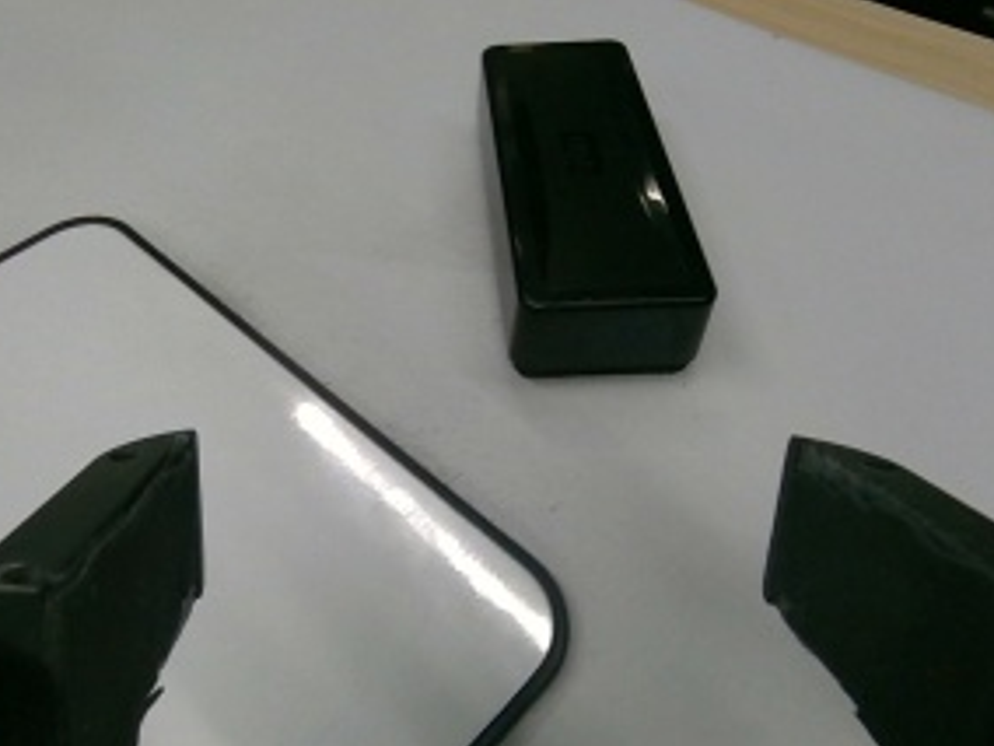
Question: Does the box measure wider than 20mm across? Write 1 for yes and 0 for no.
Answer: 1

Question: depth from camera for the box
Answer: About 206mm.

